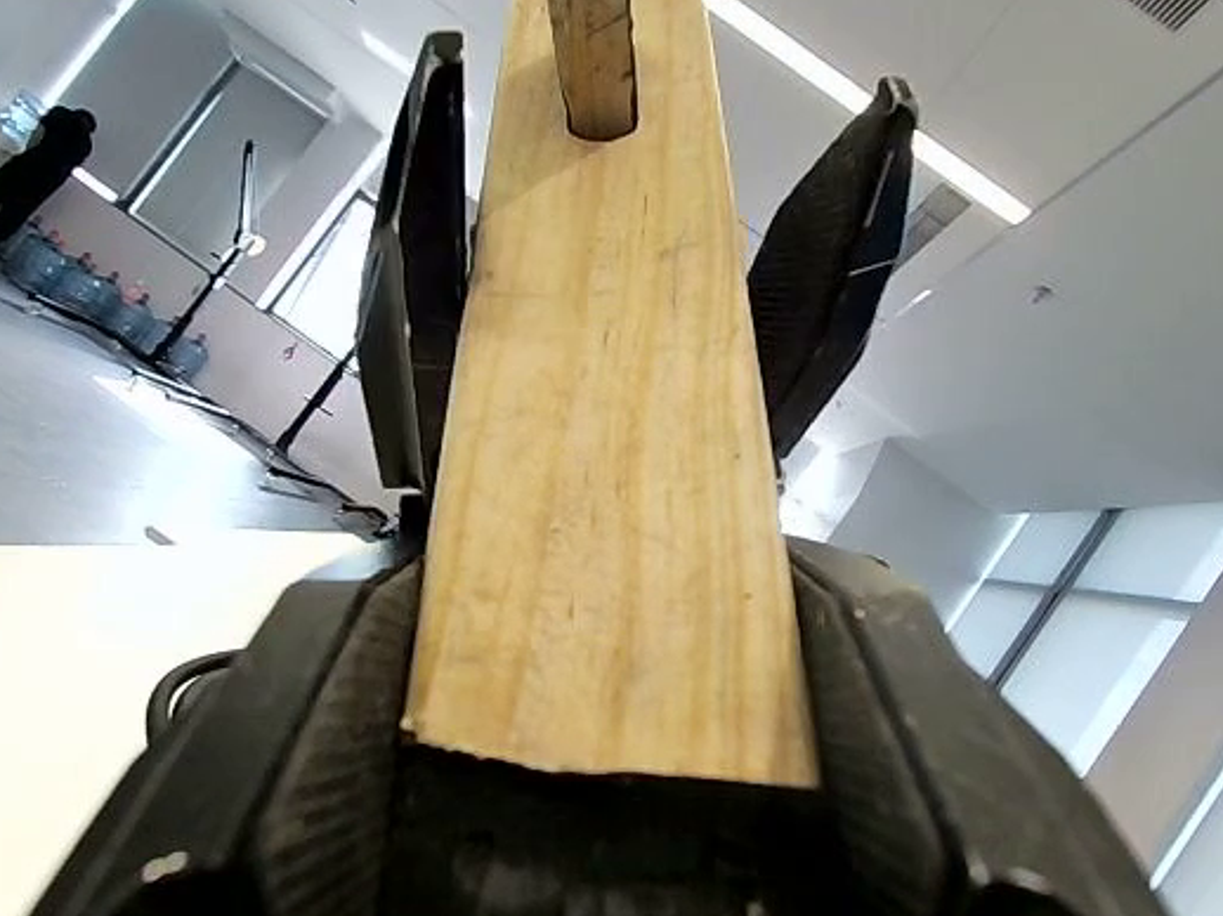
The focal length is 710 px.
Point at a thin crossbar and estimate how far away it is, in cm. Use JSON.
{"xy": [584, 20], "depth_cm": 10.6}
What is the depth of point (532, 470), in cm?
8.8
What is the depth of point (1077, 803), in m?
0.067
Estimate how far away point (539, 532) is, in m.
0.083
